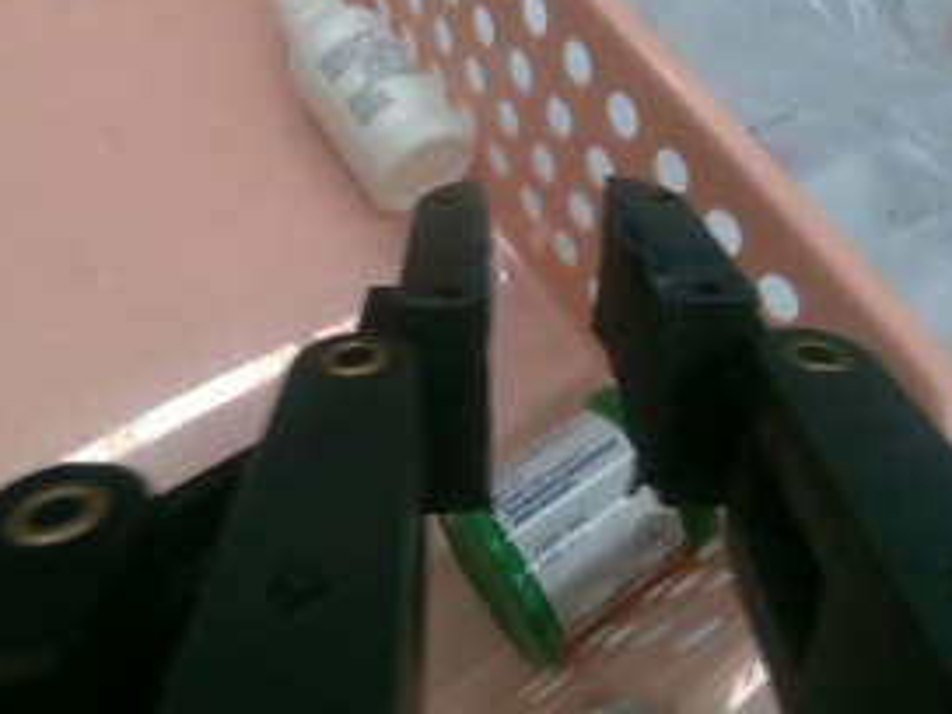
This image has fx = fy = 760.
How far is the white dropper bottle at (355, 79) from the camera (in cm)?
19.8
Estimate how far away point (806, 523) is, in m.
0.066
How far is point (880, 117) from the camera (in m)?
0.246
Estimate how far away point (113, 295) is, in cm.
18.5
